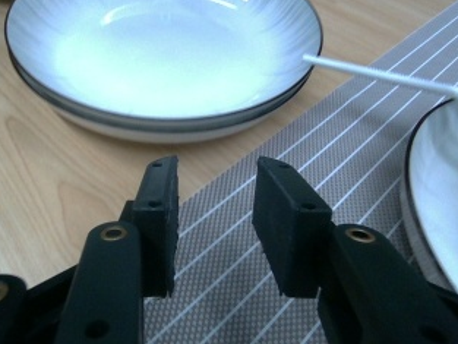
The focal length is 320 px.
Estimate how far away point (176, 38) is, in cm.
22.0
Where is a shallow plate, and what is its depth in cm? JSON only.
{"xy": [166, 66], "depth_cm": 20.3}
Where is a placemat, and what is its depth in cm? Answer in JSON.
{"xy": [344, 144], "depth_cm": 18.3}
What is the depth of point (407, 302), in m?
0.050
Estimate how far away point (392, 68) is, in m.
0.229
